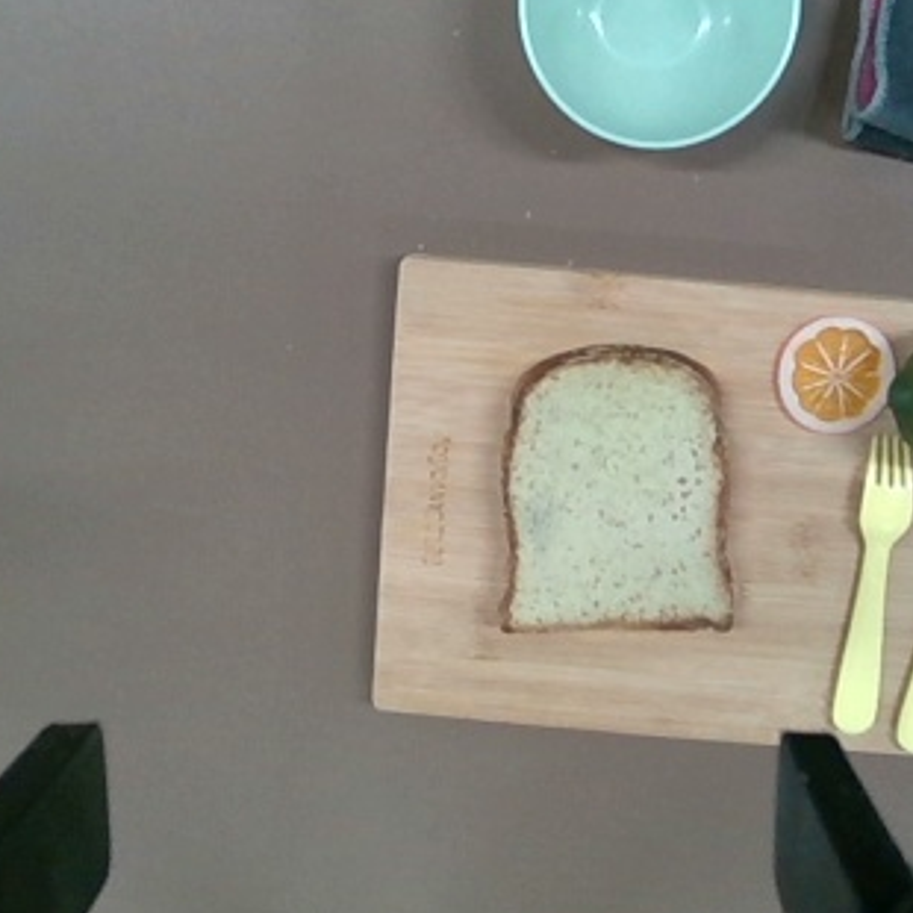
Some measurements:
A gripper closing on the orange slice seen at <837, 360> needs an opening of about 5.5 cm.
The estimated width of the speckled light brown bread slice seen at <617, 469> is 10.9 cm.
